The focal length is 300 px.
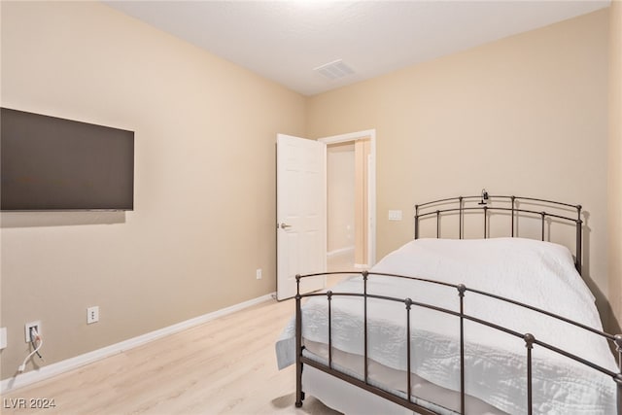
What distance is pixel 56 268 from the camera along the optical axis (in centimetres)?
212

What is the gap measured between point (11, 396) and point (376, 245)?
329 centimetres

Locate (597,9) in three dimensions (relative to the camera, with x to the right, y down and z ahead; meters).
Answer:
(2.29, -1.59, 2.40)

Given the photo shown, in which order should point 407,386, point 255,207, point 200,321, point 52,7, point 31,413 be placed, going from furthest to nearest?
point 255,207 → point 200,321 → point 52,7 → point 31,413 → point 407,386

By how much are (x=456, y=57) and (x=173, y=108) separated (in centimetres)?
286

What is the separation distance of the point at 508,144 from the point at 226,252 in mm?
3003

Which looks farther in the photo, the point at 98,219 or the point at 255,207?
the point at 255,207

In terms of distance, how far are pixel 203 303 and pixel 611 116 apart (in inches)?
149

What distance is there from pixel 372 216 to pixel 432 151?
1014 millimetres

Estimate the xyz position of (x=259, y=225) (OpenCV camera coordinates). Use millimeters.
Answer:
(-630, 224, 3627)

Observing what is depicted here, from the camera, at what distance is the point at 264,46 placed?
9.62 feet

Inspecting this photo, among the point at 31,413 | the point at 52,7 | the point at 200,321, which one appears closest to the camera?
the point at 31,413

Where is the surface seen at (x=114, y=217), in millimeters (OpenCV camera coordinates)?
(-1589, 78, 2416)

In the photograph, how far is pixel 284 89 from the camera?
156 inches

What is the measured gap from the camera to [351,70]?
3.44 meters

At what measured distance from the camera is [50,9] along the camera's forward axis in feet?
6.82

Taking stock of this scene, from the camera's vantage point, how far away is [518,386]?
1118 millimetres

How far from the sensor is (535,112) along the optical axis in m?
2.66

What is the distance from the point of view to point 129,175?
2.46m

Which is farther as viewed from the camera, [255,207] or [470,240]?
[255,207]

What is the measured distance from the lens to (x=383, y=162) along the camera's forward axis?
3.59 meters

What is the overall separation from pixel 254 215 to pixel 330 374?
2251 mm
